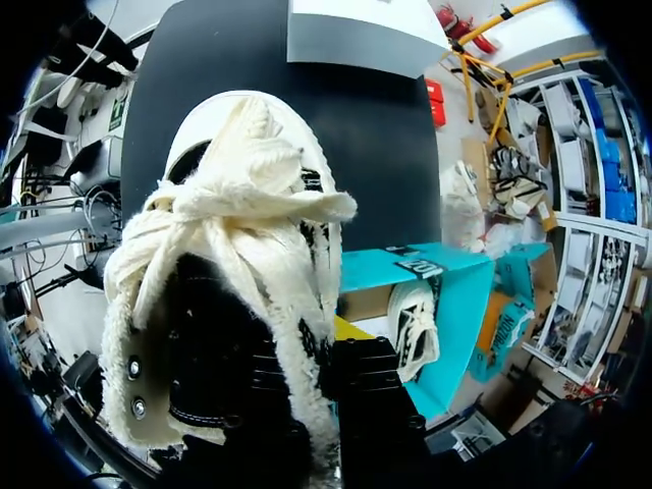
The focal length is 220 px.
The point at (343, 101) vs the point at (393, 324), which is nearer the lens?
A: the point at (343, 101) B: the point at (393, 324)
A
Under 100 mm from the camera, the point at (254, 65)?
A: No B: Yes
A
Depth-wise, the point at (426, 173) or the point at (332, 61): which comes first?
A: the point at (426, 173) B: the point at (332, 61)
B
